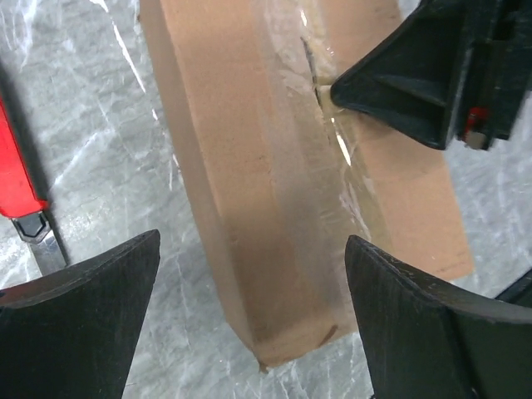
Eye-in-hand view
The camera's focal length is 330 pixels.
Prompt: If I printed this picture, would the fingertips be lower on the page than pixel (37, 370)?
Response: no

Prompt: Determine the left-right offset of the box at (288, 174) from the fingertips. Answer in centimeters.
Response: 1.9 to the right

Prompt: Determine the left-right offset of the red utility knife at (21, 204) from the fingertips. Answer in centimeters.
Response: 15.8 to the left

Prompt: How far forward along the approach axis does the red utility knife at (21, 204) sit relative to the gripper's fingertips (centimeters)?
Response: 5.2

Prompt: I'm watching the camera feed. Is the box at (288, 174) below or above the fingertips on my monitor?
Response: above

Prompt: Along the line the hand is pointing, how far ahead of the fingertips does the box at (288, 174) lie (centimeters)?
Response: 4.9

